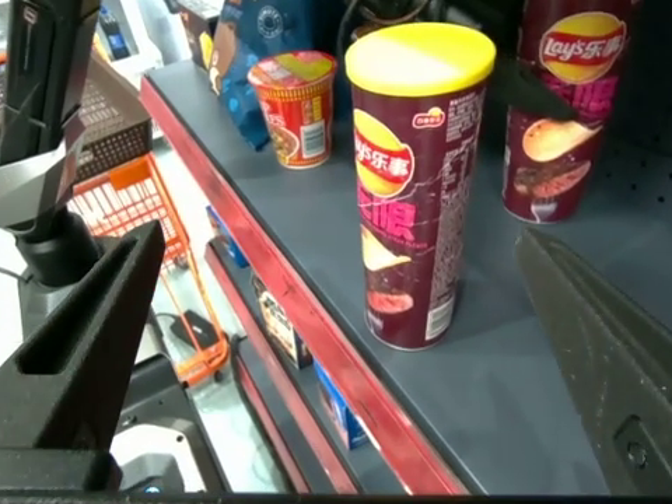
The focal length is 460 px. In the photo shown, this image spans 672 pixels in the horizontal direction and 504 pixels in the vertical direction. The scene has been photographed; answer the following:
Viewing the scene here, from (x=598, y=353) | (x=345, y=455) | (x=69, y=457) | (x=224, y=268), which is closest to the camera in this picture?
(x=69, y=457)

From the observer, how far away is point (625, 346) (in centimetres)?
8.2

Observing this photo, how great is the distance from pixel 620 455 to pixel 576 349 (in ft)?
0.068

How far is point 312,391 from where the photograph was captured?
753 mm

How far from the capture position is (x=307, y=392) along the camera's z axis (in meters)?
0.752

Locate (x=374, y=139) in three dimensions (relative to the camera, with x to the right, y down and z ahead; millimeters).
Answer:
(19, -57, 231)

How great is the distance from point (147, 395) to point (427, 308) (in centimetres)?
35.5

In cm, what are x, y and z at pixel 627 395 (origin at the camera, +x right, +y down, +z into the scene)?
(5.0, 2.5, 8.1)

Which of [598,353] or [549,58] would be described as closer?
[598,353]

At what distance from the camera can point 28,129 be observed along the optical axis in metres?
0.406

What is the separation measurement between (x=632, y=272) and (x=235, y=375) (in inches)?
47.25

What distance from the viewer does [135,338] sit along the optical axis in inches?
3.87

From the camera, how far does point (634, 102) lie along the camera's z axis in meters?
0.392

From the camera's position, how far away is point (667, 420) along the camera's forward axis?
2.85 inches

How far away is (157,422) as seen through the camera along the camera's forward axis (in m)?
0.472

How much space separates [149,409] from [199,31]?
55.8cm

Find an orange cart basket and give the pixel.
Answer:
(123, 210)

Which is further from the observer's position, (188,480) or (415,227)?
(188,480)
